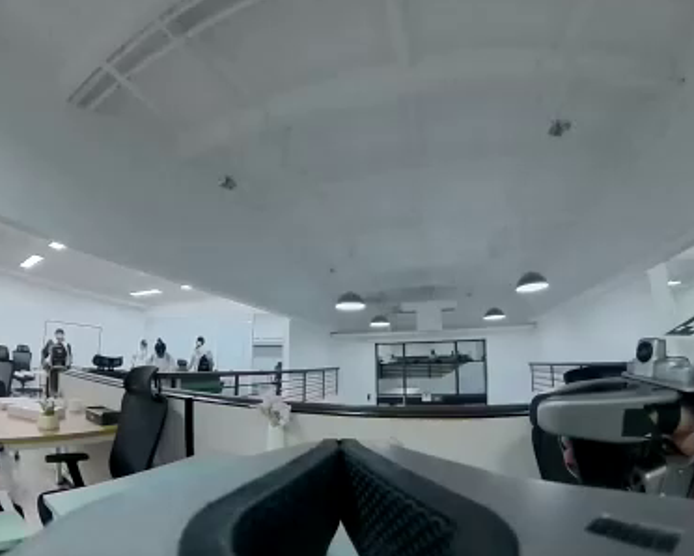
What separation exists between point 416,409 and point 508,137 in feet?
10.672

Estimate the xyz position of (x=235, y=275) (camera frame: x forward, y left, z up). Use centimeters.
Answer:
(407.7, 168.0, 5.9)

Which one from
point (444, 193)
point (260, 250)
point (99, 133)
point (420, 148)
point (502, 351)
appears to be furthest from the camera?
point (502, 351)

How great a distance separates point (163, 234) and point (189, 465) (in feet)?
9.429

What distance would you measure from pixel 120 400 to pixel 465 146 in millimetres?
4036

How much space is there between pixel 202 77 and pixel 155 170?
3.966ft

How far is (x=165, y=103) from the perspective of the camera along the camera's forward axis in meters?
2.287

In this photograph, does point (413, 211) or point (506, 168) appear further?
point (413, 211)

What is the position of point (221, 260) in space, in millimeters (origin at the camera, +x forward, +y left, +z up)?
(3789, 1788, 272)

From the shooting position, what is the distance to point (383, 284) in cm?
666.2

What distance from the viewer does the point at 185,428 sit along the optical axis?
120.3 cm

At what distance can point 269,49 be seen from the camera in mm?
2030

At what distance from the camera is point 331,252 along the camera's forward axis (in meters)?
5.361

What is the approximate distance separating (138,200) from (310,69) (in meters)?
2.200

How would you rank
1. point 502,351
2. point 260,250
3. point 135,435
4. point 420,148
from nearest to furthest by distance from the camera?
point 135,435 < point 420,148 < point 260,250 < point 502,351

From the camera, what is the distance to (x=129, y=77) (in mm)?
1836

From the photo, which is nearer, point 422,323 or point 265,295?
point 265,295

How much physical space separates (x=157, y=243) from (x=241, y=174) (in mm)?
1355

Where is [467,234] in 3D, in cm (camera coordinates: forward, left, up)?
(471.1, -209.6, 78.5)

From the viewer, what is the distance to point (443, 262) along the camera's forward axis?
223.45 inches

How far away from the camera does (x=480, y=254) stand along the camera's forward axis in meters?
5.297

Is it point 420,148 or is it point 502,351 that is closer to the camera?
point 420,148

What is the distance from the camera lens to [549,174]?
3252mm
